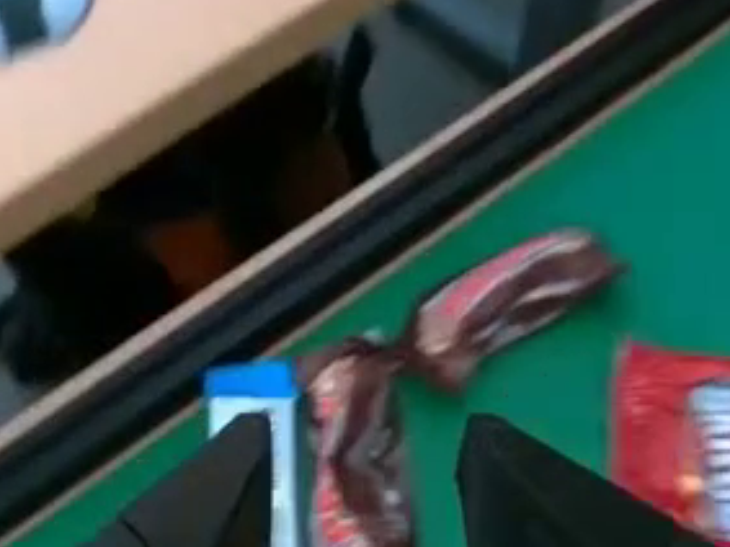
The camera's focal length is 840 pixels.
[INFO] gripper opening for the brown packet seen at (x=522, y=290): 0.031 m
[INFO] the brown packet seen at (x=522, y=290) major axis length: 0.079 m
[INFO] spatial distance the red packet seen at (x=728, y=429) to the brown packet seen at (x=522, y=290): 0.080 m
